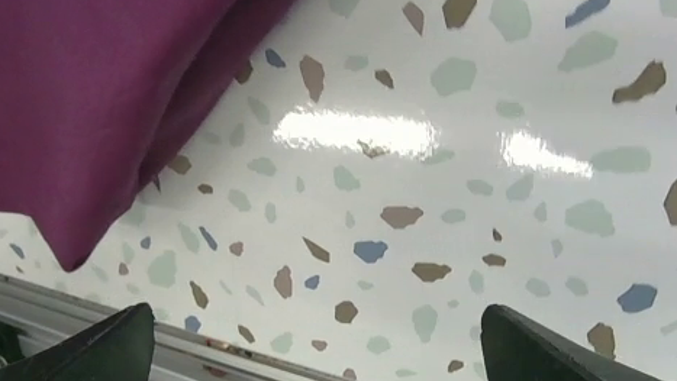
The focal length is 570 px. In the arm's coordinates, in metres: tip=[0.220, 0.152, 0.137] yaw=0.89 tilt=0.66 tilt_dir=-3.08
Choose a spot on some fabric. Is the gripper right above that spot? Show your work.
Fabric: pixel (57, 38)
Going straight down, the gripper lands at: (455, 187)
Offset right in the image: about -0.153 m
Offset up in the image: about 0.064 m
Image right, in the arm's axes = (cos(yaw), sin(yaw)) = (cos(0.89), sin(0.89)) = (0.629, 0.777)
Image up, in the arm's axes = (-sin(yaw), cos(yaw)) = (-0.777, 0.629)
Move = offset right * image right + offset up * image up = -0.153 * (0.629, 0.777) + 0.064 * (-0.777, 0.629) = (-0.146, -0.079) m
Goal = tip + move = (0.220, 0.152) + (-0.146, -0.079) = (0.074, 0.073) m
Length of the move = sqrt((-0.146)^2 + (-0.079)^2) = 0.166 m
Lined up (within 0.02 m)? 0.166 >= 0.02, so no
